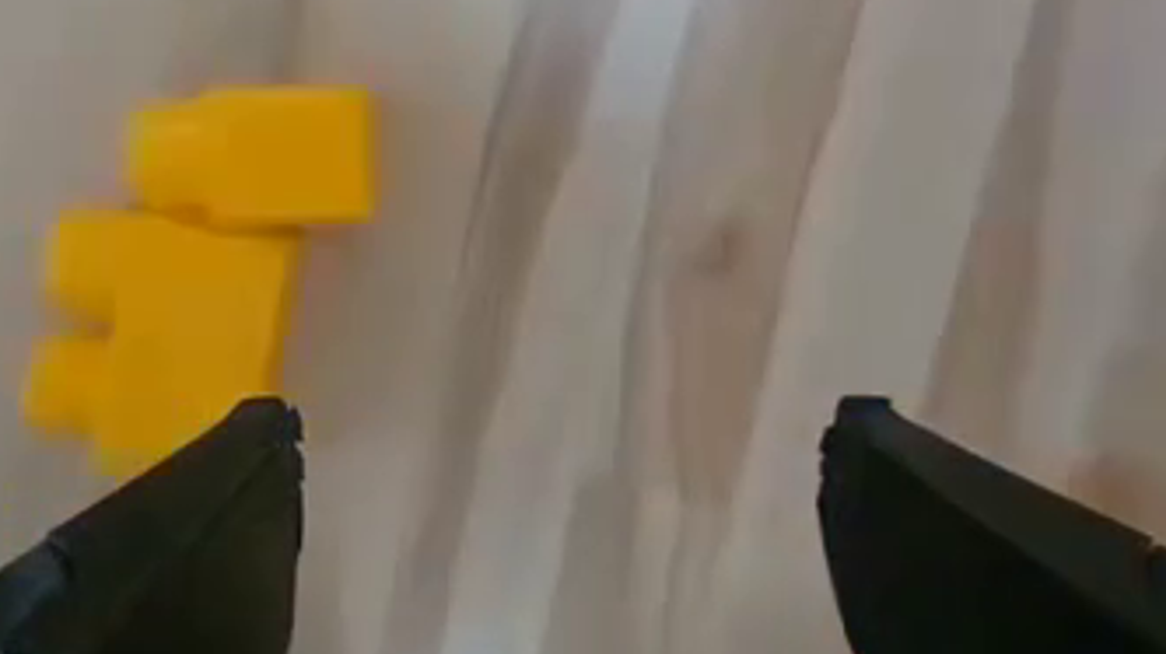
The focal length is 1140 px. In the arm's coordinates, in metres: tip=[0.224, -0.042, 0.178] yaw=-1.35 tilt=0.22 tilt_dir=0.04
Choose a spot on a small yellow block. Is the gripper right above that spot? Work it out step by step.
Small yellow block: pixel (246, 155)
Spot straight below the gripper: (475, 229)
Gap right in the image ~ -0.054 m
Gap up in the image ~ 0.020 m
Image right, in the arm's axes = (cos(yaw), sin(yaw)) = (cos(-1.35), sin(-1.35)) = (0.219, -0.976)
Image up, in the arm's axes = (-sin(yaw), cos(yaw)) = (0.976, 0.219)
Move = gap right * image right + gap up * image up = -0.054 * (0.219, -0.976) + 0.020 * (0.976, 0.219) = (0.008, 0.057) m
Target = tip + move = (0.224, -0.042) + (0.008, 0.057) = (0.232, 0.015) m
Length of the move = sqrt(0.008**2 + 0.057**2) = 0.058 m
Lined up (within 0.02 m)? 0.058 >= 0.02, so no
